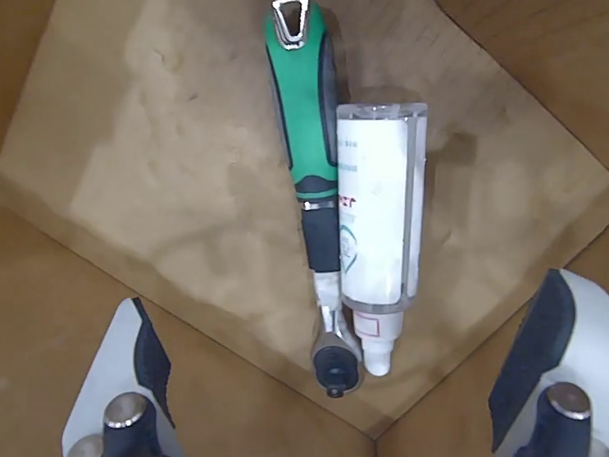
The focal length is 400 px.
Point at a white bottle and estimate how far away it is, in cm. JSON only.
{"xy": [380, 139], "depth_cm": 15.9}
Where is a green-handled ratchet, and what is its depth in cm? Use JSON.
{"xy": [300, 55], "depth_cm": 15.9}
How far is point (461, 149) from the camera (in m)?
0.19
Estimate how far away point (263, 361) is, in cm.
24.9
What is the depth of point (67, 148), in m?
0.20
